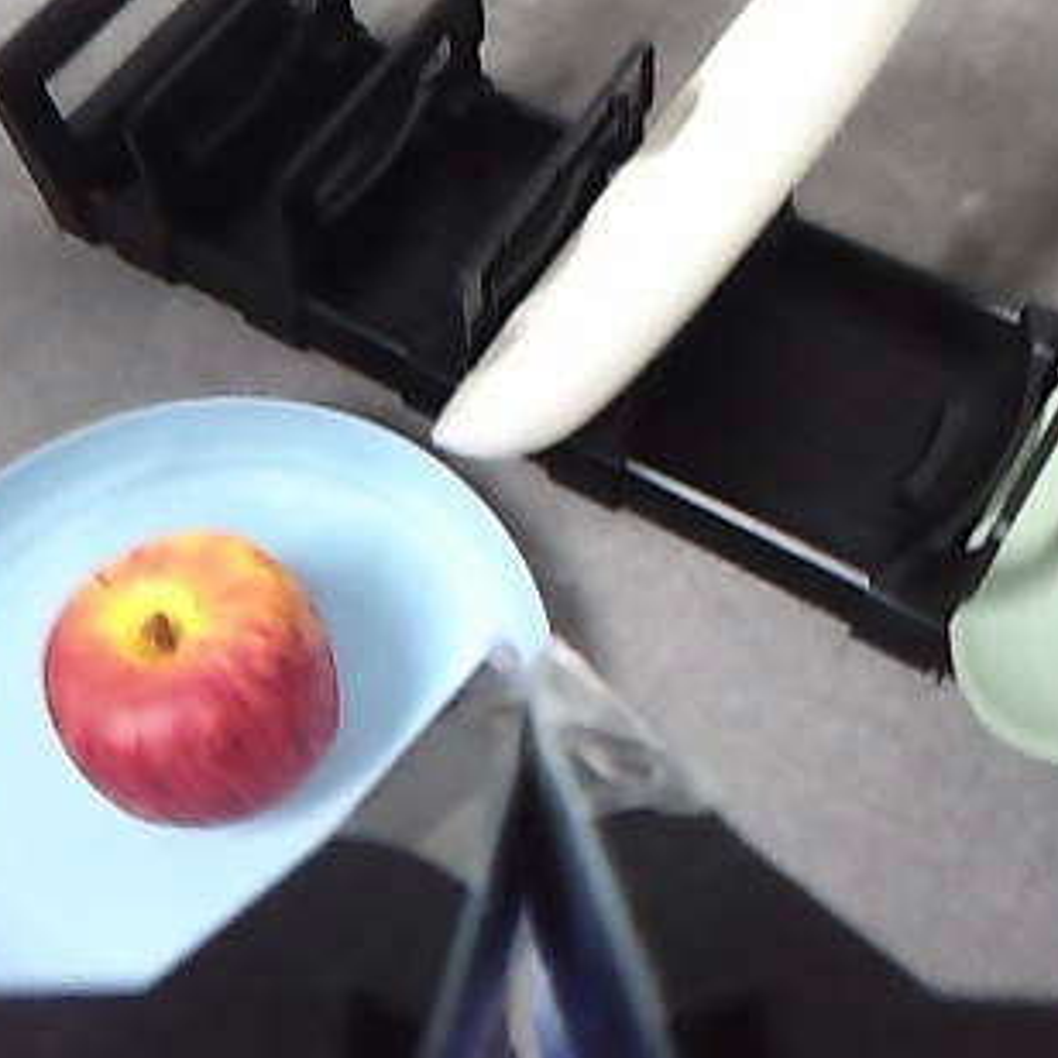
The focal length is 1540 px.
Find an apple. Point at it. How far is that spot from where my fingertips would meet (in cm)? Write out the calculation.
Where the fingertips would meet: at (527, 692), depth ~ 13.4 cm
Apple: at (194, 692), depth ~ 36.6 cm
Ahead = object depth - fingertip depth = 36.6 - 13.4 = 23.2 cm
Right of the fingertips ~ -7.9 cm
Down from the fingertips ~ 4.5 cm
Total distance = sqrt(ahead**2 + right**2 + down**2) = sqrt(23.2**2 + (-7.9)**2 + 4.5**2) = 24.9 cm
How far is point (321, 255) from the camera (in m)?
0.490
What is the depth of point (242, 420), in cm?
46.1
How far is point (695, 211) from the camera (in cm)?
30.9
